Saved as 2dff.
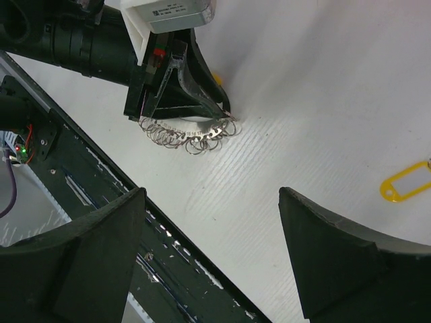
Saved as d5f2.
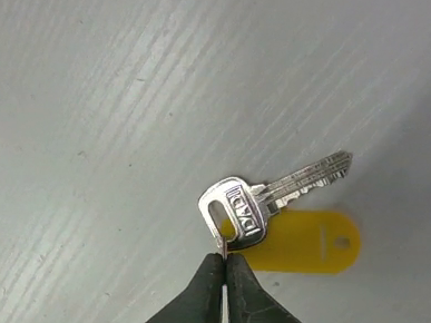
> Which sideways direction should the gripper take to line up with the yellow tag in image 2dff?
right
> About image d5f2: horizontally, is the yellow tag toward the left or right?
right
